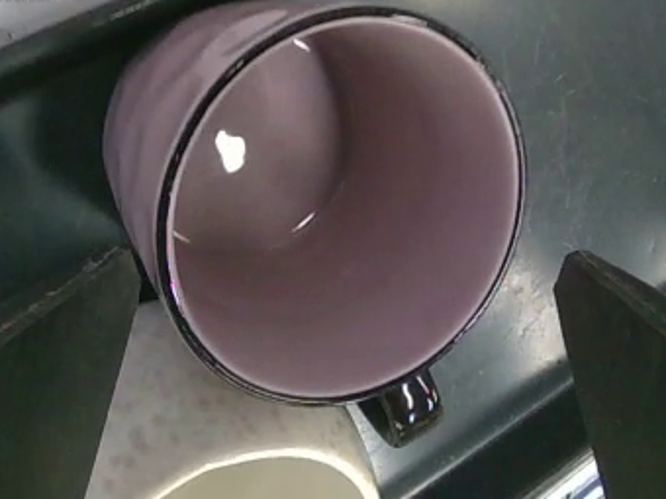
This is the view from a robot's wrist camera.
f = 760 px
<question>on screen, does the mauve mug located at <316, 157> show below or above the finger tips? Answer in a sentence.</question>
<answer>In the picture, the mauve mug located at <316, 157> is above the finger tips.</answer>
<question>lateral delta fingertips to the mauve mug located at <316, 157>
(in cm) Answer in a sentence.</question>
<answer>The TCP must translate sideways to align with the mauve mug located at <316, 157>, by 1.1 centimetres left.</answer>
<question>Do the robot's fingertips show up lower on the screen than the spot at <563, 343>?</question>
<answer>No.</answer>
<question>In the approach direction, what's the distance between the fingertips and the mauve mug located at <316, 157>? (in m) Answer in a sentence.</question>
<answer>The approach-axis offset between the TCP and the mauve mug located at <316, 157> is 0.074 metres.</answer>
